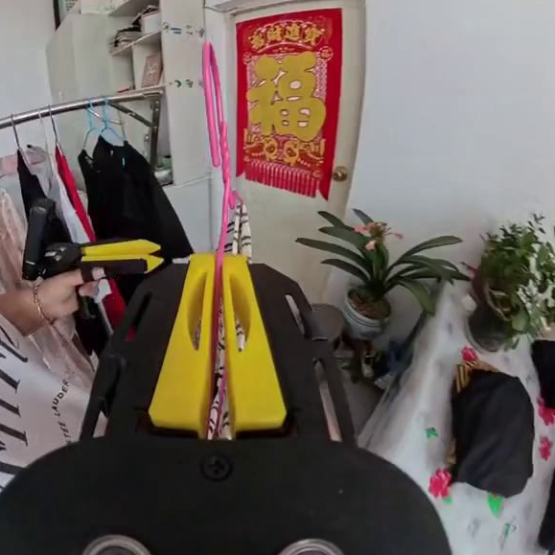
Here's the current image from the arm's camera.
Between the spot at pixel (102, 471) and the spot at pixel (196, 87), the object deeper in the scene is the spot at pixel (196, 87).
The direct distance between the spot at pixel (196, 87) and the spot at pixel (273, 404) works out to 1778 millimeters.
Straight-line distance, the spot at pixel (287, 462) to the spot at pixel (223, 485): 14 millimeters.
